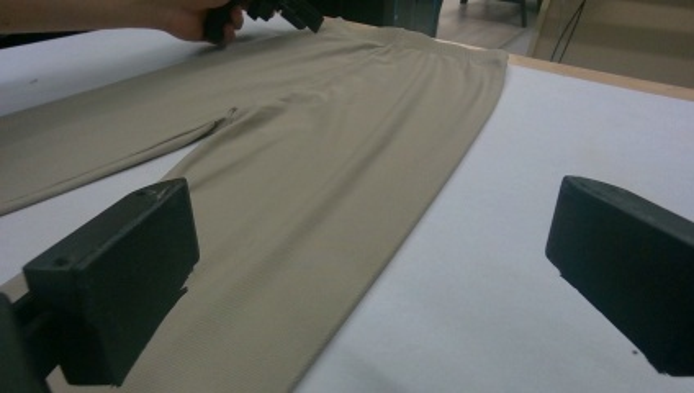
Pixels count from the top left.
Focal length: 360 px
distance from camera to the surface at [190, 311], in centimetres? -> 16.9cm
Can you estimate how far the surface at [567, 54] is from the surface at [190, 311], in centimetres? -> 163.9cm
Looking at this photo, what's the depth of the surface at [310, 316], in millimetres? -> 166mm
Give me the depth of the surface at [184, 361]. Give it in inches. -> 5.9in
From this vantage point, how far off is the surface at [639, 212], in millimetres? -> 70mm
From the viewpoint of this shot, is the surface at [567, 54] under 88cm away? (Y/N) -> N
